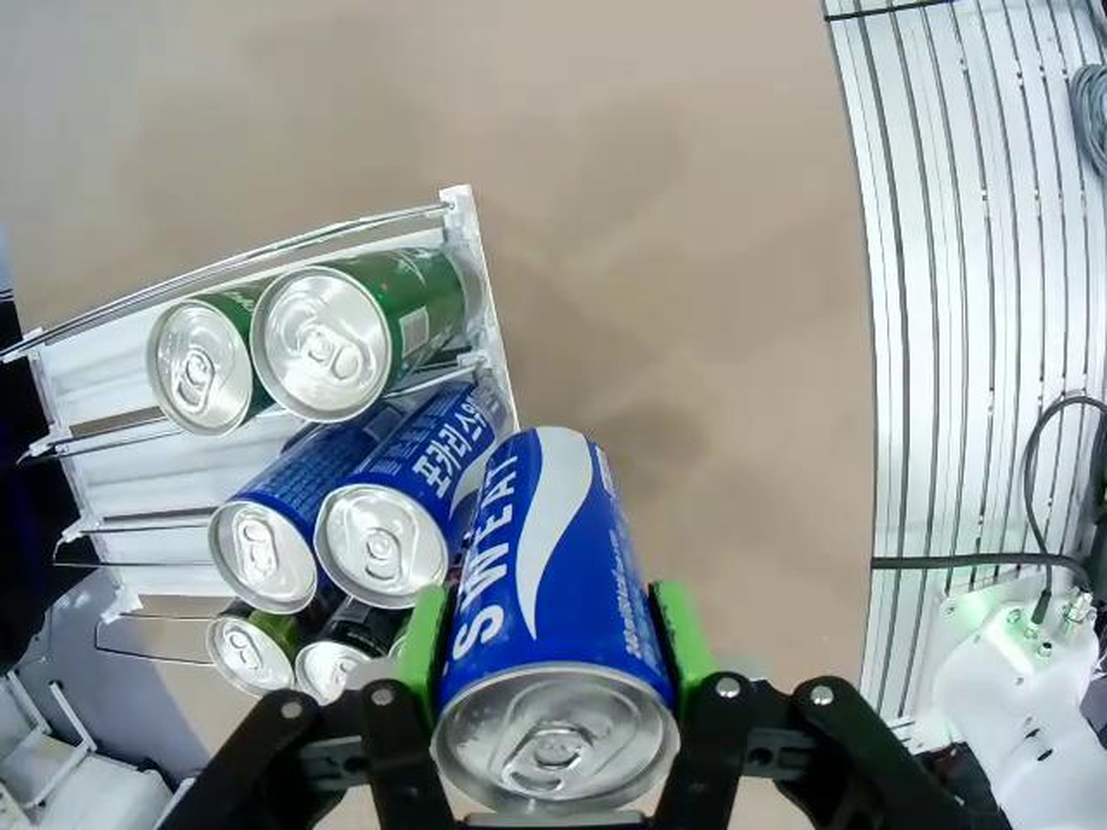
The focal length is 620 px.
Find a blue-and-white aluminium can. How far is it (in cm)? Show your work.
Pixel: (550, 571)
Opposite edges: (454, 613), (655, 630)
Span in pixels = √((655 - 454)² + (630 - 613)²) = 202 px
Physical span ≈ 4.4 cm
Depth = focal length · physical span / span in pixels = 620 · 4.4 / 202 = 13.5 cm
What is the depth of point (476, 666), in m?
0.11
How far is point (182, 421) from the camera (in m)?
0.21
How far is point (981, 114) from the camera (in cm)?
36.9
